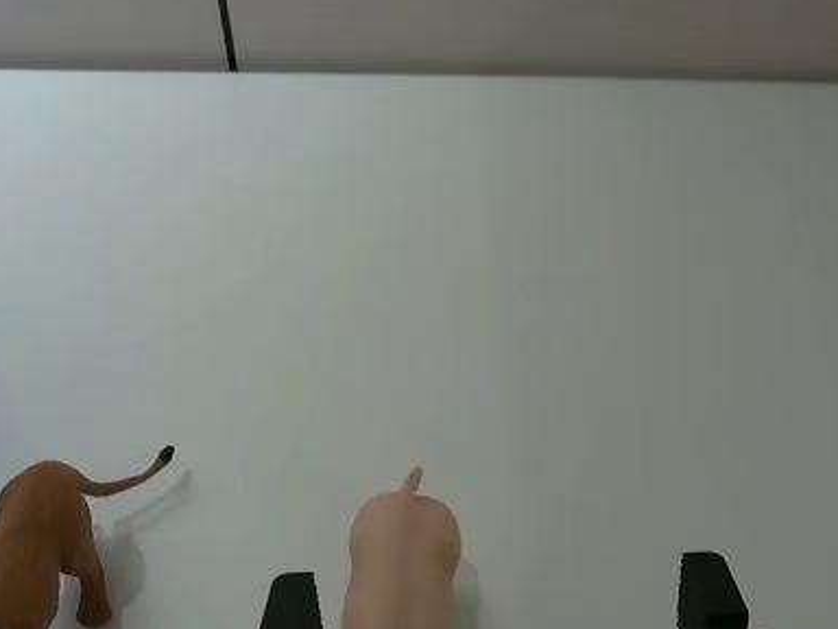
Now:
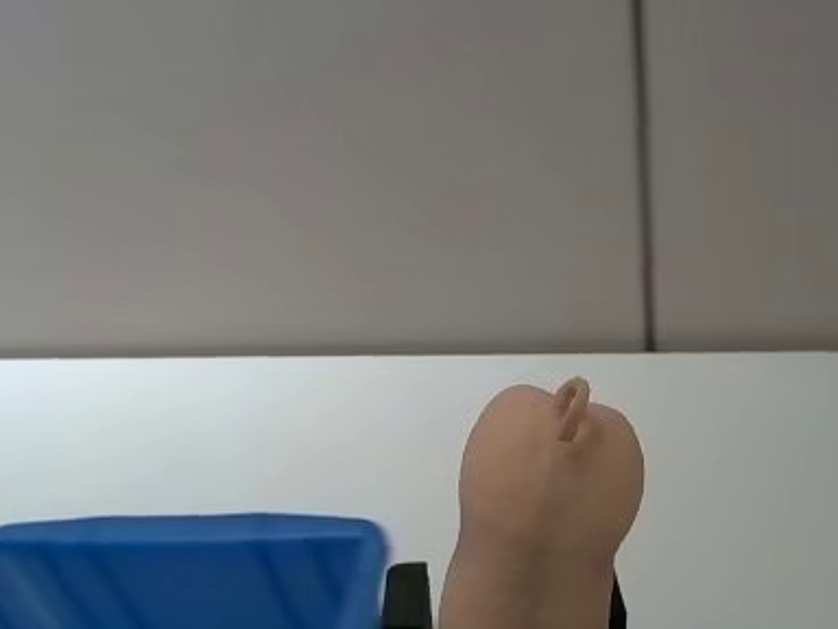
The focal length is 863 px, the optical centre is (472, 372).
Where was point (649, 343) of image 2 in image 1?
[231, 62]
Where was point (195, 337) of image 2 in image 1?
out of view
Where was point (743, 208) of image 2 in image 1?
out of view
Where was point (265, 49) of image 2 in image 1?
out of view
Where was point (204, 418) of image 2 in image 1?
out of view
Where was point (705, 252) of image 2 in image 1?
out of view
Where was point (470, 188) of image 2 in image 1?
out of view
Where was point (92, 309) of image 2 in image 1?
out of view
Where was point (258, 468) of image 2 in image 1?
out of view
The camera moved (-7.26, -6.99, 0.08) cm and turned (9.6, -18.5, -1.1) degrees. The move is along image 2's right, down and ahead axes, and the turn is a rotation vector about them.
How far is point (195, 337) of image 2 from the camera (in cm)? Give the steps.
Match in image 1: out of view, so can't triangulate
Estimated depth ≈ 58.0 cm
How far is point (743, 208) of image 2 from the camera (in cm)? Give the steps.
Match in image 1: out of view, so can't triangulate
Estimated depth ≈ 45.1 cm
